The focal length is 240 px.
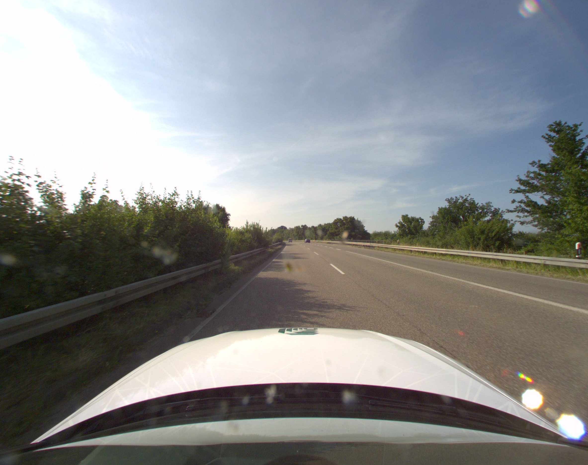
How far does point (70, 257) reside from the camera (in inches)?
126

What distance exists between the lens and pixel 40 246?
2814mm

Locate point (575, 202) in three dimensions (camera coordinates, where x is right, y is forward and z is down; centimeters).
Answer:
(1457, 1244, -154)

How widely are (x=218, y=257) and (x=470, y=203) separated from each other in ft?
101

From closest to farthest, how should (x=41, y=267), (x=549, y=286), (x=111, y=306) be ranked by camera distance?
(x=41, y=267) < (x=111, y=306) < (x=549, y=286)

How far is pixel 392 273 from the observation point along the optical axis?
1025 cm

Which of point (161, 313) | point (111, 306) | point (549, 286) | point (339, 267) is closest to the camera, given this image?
point (111, 306)

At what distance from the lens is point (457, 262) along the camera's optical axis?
15.1m

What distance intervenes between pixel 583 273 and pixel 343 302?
10.4 meters

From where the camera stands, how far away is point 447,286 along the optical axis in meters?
7.39

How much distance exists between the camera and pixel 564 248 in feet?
43.9

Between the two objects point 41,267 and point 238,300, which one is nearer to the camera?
point 41,267

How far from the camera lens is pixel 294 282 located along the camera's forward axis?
837 centimetres

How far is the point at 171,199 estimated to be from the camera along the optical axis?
6.79m

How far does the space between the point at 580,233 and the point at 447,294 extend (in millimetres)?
12156

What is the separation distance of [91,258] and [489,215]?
3257 cm

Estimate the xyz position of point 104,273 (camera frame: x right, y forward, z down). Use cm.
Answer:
(-279, 354, 60)

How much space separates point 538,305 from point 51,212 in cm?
907

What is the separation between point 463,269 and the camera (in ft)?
38.1

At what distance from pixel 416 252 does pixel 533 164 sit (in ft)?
32.3

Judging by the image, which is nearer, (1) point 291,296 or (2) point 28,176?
(2) point 28,176

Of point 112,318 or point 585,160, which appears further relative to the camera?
point 585,160

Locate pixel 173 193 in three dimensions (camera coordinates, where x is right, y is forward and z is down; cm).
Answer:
(-376, 753, -118)
